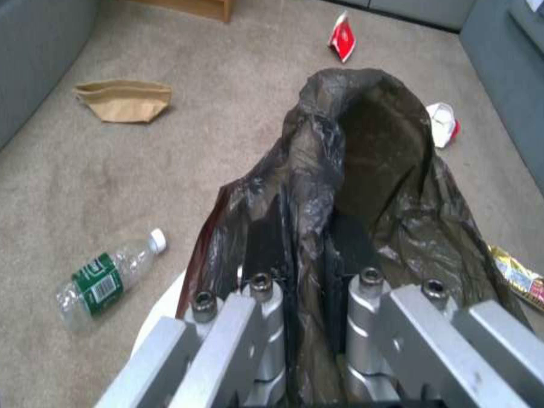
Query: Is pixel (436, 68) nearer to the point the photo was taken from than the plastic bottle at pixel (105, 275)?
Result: Nope
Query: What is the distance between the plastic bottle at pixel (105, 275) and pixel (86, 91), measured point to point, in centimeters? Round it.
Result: 42
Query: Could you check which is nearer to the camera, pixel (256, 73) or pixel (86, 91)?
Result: pixel (86, 91)
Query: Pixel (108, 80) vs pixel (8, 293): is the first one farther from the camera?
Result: Yep
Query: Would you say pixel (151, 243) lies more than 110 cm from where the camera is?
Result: Nope
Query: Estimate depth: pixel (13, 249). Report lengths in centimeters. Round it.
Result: 53
